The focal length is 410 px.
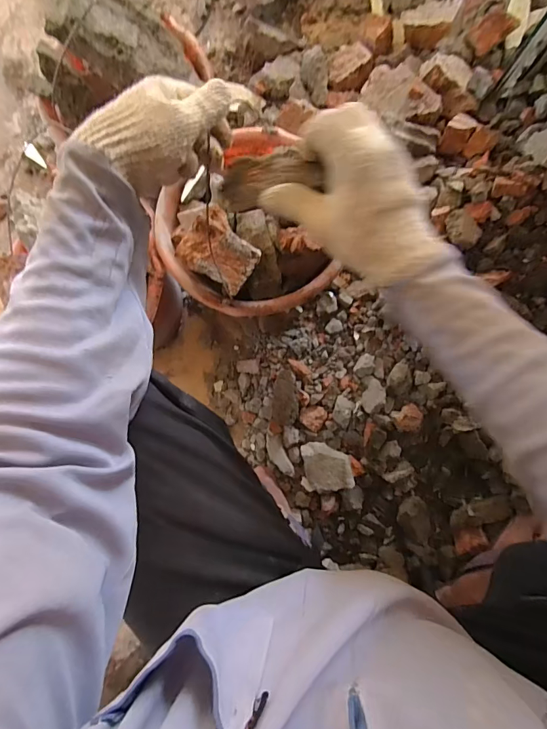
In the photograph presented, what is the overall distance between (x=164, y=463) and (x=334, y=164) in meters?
0.27

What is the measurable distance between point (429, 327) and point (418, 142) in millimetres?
408

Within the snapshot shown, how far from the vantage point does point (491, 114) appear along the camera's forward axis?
0.60 metres

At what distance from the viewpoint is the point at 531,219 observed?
0.55m

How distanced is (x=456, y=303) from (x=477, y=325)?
2.1cm

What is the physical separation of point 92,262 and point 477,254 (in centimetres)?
50.7

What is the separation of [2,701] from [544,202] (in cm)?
69.6

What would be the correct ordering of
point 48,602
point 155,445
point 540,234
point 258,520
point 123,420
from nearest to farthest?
point 48,602 < point 123,420 < point 155,445 < point 258,520 < point 540,234

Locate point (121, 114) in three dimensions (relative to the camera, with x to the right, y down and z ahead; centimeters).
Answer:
(-10.7, -17.6, 28.6)

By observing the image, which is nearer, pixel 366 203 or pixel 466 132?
pixel 366 203

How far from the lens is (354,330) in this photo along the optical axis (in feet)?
2.06

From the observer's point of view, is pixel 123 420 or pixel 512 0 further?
pixel 512 0

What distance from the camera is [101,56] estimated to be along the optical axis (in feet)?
1.50

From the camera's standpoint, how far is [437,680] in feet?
0.77

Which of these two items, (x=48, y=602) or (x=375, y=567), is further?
(x=375, y=567)

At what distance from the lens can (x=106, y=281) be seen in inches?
11.51

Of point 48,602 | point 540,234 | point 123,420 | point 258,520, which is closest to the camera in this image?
point 48,602

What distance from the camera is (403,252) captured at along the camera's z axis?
291mm

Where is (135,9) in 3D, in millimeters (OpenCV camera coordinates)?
(-163, -419, 479)

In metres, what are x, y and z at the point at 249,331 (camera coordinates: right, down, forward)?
(-0.039, -0.055, 0.668)

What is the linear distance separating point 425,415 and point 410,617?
327mm

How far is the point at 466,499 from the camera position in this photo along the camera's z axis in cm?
59.9

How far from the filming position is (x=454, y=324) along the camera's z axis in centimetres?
28.6
